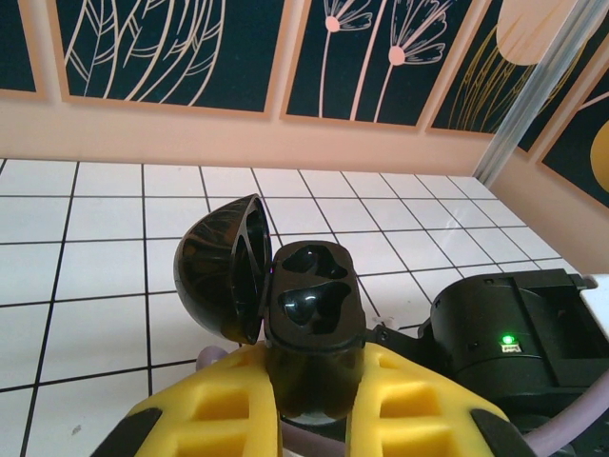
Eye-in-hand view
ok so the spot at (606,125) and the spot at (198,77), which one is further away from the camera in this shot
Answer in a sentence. Looking at the spot at (606,125) and the spot at (198,77), the one further back is the spot at (606,125).
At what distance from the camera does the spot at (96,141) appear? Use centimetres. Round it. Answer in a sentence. The spot at (96,141) lies at roughly 62 cm from the camera.
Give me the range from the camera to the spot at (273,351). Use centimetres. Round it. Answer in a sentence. In this image, the depth of the spot at (273,351) is roughly 7 cm.
